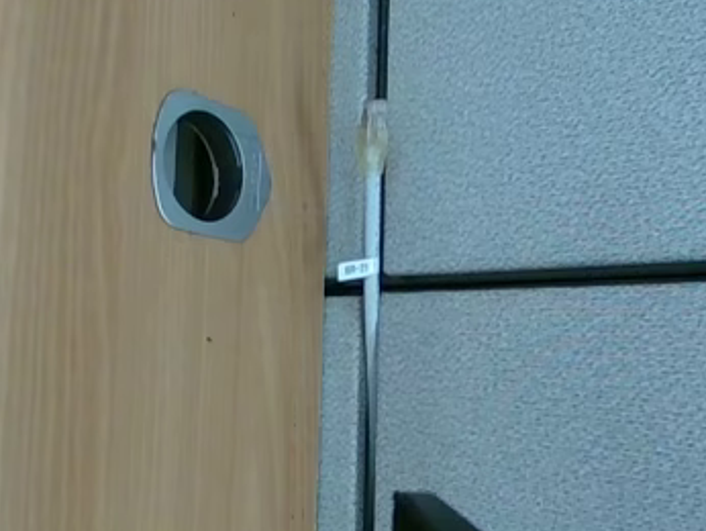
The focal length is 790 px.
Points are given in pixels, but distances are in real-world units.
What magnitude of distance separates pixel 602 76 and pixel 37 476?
0.313 meters

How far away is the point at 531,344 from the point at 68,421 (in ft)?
0.727

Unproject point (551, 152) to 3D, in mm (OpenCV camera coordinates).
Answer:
(96, -55, 402)

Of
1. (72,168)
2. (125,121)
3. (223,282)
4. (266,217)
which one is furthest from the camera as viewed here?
(266,217)

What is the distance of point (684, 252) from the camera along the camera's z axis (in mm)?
362

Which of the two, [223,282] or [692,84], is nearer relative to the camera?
[692,84]

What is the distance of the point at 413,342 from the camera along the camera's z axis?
435 mm

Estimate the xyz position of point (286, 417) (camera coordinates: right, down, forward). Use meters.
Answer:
(-0.037, 0.085, 0.437)

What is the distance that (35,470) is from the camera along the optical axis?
0.307 m

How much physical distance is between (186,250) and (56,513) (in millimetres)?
137

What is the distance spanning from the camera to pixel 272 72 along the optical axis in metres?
0.442

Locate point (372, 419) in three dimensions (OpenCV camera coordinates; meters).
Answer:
(0.010, 0.086, 0.443)

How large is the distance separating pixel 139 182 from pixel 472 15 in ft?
0.660

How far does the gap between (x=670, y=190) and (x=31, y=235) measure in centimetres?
27.7

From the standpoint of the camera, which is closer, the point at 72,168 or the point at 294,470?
the point at 72,168

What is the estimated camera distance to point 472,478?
0.407 metres

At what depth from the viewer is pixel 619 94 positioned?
386 millimetres

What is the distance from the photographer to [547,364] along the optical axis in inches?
15.39

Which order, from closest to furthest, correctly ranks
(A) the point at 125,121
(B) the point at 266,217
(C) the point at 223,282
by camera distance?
(A) the point at 125,121 → (C) the point at 223,282 → (B) the point at 266,217

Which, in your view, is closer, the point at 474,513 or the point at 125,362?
the point at 125,362

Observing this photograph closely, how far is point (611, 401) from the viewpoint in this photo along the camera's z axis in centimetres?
37.2

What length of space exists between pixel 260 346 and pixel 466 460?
122 millimetres

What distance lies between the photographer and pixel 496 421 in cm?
40.3
